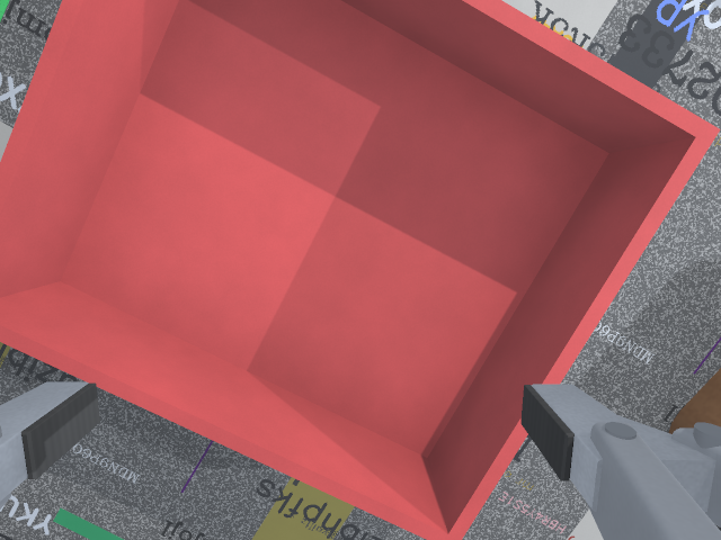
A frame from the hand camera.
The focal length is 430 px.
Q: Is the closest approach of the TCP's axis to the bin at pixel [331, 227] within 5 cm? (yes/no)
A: Yes.
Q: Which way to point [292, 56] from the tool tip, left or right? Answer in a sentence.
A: The lateral correction needed for point [292, 56] is to the left.
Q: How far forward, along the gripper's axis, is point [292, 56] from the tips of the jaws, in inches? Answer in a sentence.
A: Moving straight along its axis, the tool tip reaches the level of point [292, 56] after 6.0 in.
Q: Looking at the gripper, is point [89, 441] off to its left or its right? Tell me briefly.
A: Point [89, 441] is positioned to the gripper's left.
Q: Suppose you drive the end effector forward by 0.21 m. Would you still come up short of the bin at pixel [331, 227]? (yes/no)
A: No.
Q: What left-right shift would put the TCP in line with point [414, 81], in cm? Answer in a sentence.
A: In the left-right direction, point [414, 81] is displaced from the claw by 4.0 cm to the right.
